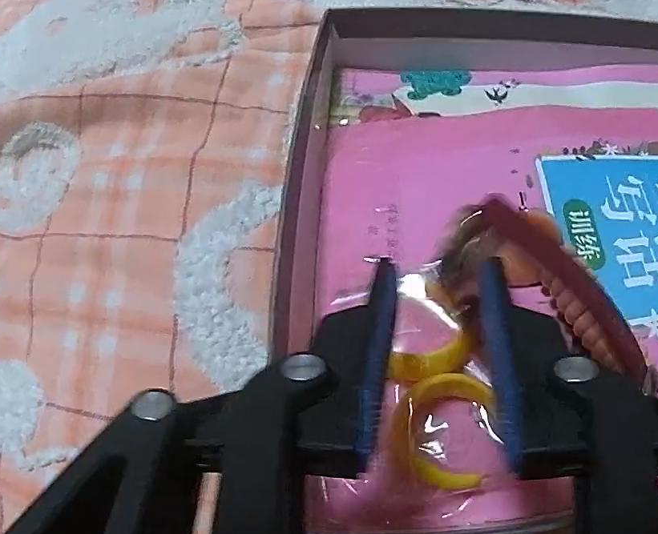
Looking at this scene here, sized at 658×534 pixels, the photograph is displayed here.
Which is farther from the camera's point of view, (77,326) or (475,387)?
(77,326)

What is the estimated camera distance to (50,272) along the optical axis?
0.659ft

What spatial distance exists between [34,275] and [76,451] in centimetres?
8.6

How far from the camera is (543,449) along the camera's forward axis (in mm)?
65

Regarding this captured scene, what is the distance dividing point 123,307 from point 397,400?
0.373 feet

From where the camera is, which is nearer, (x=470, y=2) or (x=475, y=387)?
(x=475, y=387)

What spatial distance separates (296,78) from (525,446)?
227 mm

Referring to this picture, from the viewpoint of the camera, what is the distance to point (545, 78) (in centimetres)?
23.5

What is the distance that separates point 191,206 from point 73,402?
9.8cm

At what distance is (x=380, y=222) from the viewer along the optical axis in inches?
7.70

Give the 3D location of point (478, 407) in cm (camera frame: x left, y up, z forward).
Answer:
(-4.5, -4.7, 15.1)

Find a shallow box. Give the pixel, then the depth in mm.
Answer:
(309, 94), 197 mm

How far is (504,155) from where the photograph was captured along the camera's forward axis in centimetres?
20.7

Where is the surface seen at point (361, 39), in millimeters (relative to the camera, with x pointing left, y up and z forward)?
(-14, 116, 235)

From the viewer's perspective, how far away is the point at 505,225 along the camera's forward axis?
15.4cm

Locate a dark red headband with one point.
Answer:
(559,260)

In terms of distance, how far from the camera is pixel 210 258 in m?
0.20

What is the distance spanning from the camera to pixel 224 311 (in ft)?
0.61

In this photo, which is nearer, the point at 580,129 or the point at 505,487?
the point at 505,487
